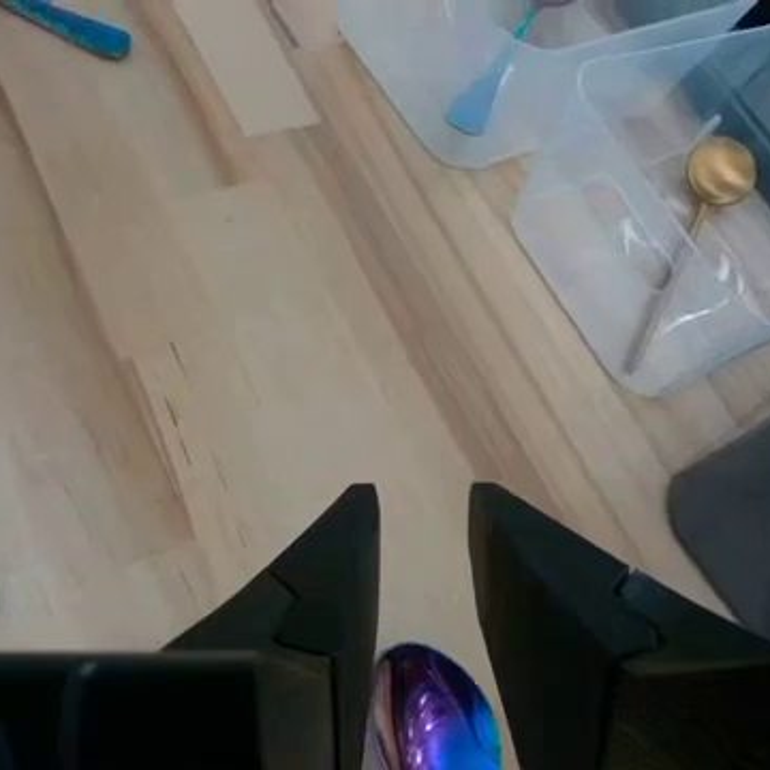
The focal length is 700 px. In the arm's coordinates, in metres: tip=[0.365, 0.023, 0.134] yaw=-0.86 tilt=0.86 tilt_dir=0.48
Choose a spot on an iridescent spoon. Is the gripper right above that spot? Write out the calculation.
Iridescent spoon: at (433, 702)
Spot straight below the gripper: (289, 635)
Error right in the image: about 0.041 m
Error up in the image: about -0.022 m
Image right, in the arm's axes = (cos(yaw), sin(yaw)) = (cos(-0.86), sin(-0.86)) = (0.652, -0.758)
Image up, in the arm's axes = (-sin(yaw), cos(yaw)) = (0.758, 0.652)
Move = error right * image right + error up * image up = 0.041 * (0.652, -0.758) + (-0.022) * (0.758, 0.652) = (0.010, -0.045) m
New position = tip + move = (0.365, 0.023) + (0.010, -0.045) = (0.375, -0.022) m
Length of the move = sqrt(0.010^2 + (-0.045)^2) = 0.046 m
Lined up (within 0.02 m)? 0.046 >= 0.02, so no
